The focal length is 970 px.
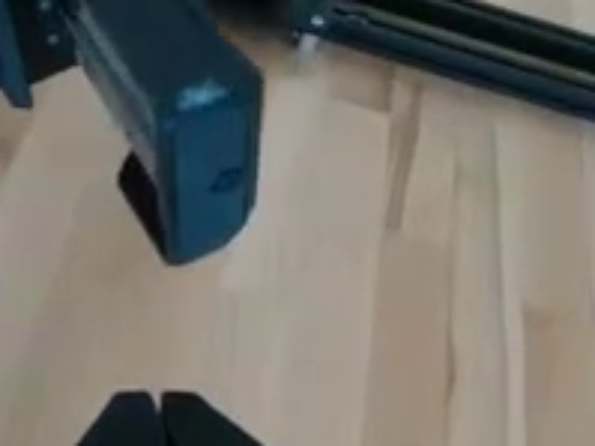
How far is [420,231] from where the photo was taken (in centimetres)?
66.6

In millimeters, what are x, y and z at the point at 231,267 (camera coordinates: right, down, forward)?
(-42, 27, 593)

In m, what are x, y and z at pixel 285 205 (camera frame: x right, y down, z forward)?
(-0.011, -0.011, 0.639)

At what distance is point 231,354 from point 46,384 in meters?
0.11

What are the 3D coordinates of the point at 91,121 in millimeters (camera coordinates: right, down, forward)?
(-137, -68, 628)

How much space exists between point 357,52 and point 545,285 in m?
0.22

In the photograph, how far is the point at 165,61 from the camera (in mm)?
177

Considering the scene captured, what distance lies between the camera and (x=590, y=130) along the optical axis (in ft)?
2.60

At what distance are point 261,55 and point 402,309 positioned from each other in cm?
22.4

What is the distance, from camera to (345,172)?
0.68 metres

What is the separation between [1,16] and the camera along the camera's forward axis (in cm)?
19.8

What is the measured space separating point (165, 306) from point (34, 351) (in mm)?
85

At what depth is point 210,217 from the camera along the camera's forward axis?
19.2cm

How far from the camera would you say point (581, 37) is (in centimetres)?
82.6

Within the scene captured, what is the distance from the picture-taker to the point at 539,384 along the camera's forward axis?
620 mm

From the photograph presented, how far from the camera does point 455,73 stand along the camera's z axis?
774 millimetres
